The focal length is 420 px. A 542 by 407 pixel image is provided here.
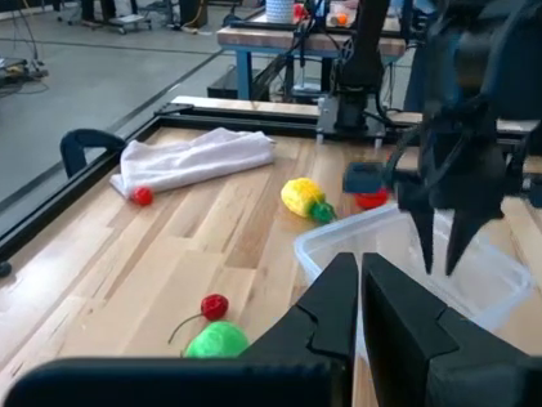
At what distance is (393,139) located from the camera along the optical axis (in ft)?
2.485

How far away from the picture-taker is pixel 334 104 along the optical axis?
83.2cm

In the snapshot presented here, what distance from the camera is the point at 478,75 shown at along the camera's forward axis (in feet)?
0.849

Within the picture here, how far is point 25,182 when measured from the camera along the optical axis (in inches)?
98.33

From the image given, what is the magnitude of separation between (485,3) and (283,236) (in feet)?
1.119

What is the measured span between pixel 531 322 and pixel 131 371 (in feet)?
1.493

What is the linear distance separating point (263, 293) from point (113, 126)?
298.7cm

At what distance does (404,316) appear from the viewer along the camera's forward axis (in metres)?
0.069

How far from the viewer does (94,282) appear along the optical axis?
0.469 metres

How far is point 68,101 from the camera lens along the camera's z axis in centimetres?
363.4

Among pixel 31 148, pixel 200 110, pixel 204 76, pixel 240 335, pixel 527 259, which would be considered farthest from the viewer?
pixel 204 76

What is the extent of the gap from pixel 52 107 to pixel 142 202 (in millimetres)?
3355

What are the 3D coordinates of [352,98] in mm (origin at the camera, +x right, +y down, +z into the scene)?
(148, -191, 744)

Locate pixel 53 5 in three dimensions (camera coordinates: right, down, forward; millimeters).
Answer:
(-2810, -2585, 5823)

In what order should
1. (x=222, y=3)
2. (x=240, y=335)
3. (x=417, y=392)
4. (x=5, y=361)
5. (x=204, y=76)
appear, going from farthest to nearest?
1. (x=222, y=3)
2. (x=204, y=76)
3. (x=5, y=361)
4. (x=240, y=335)
5. (x=417, y=392)

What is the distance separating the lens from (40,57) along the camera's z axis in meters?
4.761

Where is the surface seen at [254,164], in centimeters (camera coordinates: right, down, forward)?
(-2.4, -6.3, 67.8)

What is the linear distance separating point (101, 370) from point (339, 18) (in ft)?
6.301

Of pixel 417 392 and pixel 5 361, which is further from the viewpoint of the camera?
pixel 5 361

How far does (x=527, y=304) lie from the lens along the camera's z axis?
1.337ft

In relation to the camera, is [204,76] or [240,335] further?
[204,76]

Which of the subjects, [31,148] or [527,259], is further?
[31,148]
